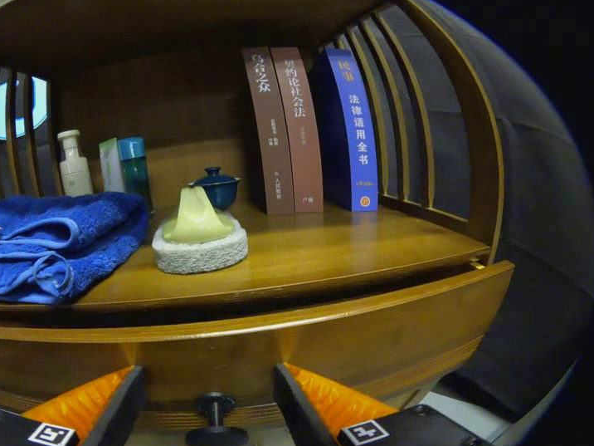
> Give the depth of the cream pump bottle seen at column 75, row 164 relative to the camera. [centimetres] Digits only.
28.9
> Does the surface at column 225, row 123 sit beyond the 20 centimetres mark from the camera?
Yes.
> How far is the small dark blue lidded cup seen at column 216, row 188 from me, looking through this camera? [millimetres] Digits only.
349
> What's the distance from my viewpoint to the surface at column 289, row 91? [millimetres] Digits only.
309
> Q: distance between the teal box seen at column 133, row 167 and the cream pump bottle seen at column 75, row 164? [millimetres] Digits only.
96
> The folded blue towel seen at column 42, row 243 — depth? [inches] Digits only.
4.9
